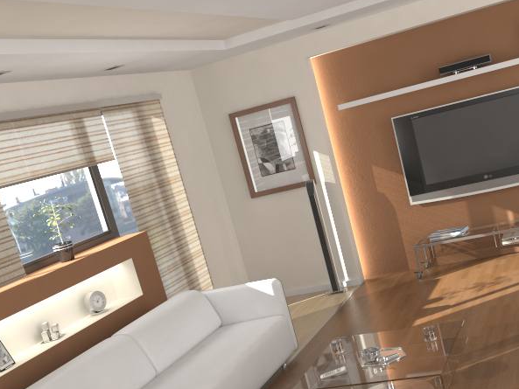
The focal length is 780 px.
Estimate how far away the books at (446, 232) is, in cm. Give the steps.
Edges: (428, 235), (468, 231)
Real size ≈ 39.2 cm
Size in pixels = √((468 - 428)² + (235 - 231)²) = 40 px
Depth = focal length × real size / size in pixels = 780 × 39.2 / 40 = 764.4 cm
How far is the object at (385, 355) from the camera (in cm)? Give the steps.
Edges: (360, 356), (405, 356)
Real size ≈ 26.8 cm
Size in pixels = 405 - 360 = 45 px
Depth = focal length × real size / size in pixels = 780 × 26.8 / 45 = 464.5 cm
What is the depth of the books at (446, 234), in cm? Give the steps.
Edges: (428, 236), (468, 230)
Real size ≈ 39.3 cm
Size in pixels = √((468 - 428)² + (236 - 230)²) = 40 px
Depth = focal length × real size / size in pixels = 780 × 39.3 / 40 = 766.3 cm
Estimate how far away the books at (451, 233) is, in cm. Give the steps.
Edges: (428, 235), (469, 230)
Real size ≈ 39.6 cm
Size in pixels = √((469 - 428)² + (235 - 230)²) = 41 px
Depth = focal length × real size / size in pixels = 780 × 39.6 / 41 = 753.4 cm
